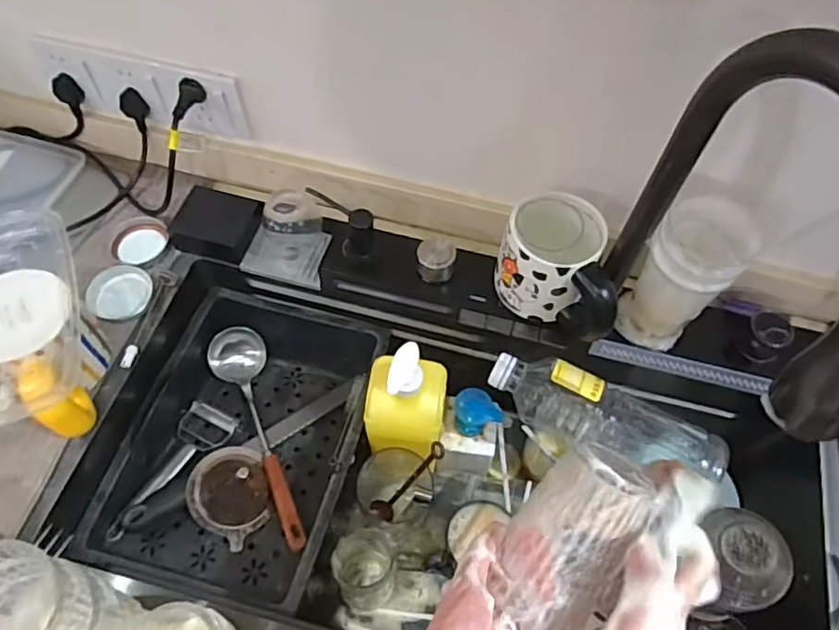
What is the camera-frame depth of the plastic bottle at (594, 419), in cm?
64.3
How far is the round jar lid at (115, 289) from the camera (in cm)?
66.3
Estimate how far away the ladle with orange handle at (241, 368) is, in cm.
70.6
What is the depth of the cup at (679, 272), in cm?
58.5
